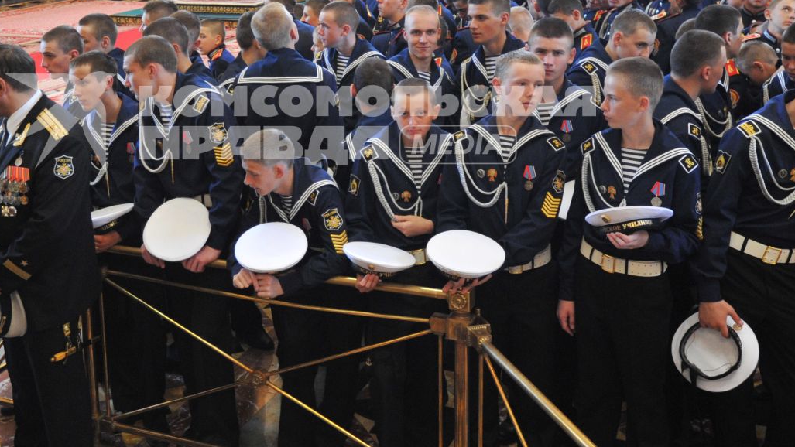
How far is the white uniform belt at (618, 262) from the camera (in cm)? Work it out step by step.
Edges: (579, 250), (665, 272)
Physical size ≈ 33.1 cm
Size in pixels = √((665 − 579)² + (272 − 250)²) = 89 px
Focal length ≈ 990 px
Distance from the camera = focal length × physical size ÷ size in pixels = 990 × 33.1 ÷ 89 = 368.2 cm
